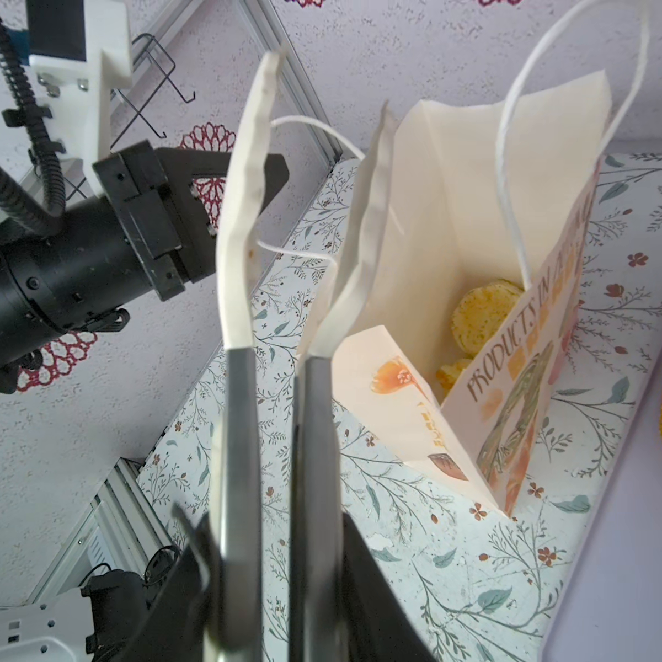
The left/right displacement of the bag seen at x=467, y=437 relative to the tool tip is four inches to the right.
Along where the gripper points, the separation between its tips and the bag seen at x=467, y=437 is three inches.
